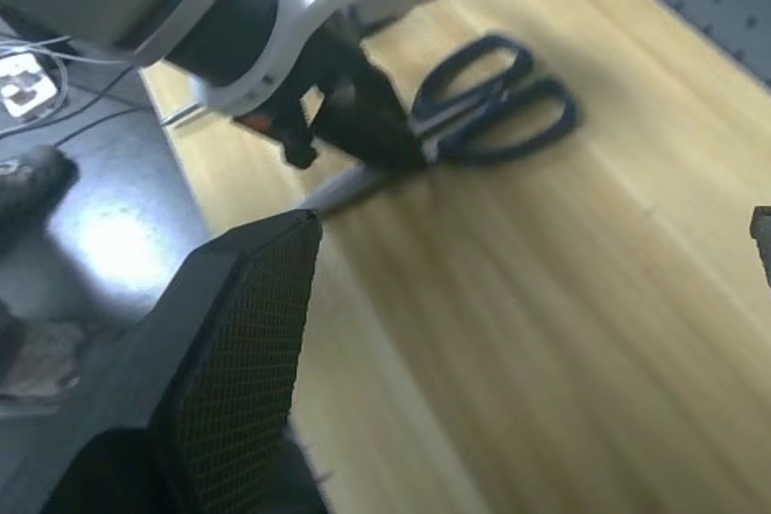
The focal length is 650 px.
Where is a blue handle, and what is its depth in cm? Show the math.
Pixel: (460, 149)
Opposite edges: (436, 157), (573, 99)
Span in the image = sqrt((573 - 436)**2 + (157 - 99)**2) = 149 px
Real span ~ 8.0 cm
Distance from the camera = focal length * real span / span in the image = 650 * 8.0 / 149 = 34.9 cm
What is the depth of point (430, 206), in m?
0.330
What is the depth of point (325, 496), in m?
0.261
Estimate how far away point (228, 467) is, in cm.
6.8
